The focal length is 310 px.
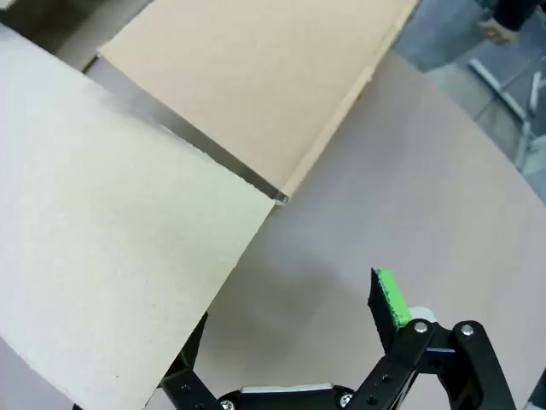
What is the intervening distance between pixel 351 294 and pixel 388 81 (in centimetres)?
21.4

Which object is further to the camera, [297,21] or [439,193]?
[439,193]

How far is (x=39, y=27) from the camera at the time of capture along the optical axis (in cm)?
24.4

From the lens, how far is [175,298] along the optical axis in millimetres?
114

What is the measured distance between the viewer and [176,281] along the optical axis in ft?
0.384

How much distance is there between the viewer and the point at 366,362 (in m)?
0.252

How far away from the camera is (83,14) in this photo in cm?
25.2

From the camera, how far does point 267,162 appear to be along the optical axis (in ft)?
0.478

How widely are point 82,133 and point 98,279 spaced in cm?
6.9

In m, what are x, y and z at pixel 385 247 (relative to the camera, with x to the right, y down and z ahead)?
(0.100, 0.032, 0.267)

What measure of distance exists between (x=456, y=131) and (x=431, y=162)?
0.058m

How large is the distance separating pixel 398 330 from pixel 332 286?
0.159 metres

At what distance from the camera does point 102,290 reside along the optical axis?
0.110 metres

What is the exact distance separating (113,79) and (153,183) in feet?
0.629

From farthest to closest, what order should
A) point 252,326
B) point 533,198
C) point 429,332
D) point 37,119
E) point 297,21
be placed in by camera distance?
point 533,198
point 252,326
point 297,21
point 37,119
point 429,332

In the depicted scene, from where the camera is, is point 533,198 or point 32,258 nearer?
point 32,258

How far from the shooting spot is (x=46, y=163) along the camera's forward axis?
117mm

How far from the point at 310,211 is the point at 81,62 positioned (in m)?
0.269

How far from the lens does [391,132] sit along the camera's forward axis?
11.07 inches

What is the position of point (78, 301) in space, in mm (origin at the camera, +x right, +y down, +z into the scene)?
(-80, 36, 106)

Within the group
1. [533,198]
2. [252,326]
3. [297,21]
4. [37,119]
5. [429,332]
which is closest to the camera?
[429,332]

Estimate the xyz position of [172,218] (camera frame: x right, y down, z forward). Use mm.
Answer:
(-42, 3, 126)

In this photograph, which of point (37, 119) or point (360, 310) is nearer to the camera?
point (37, 119)
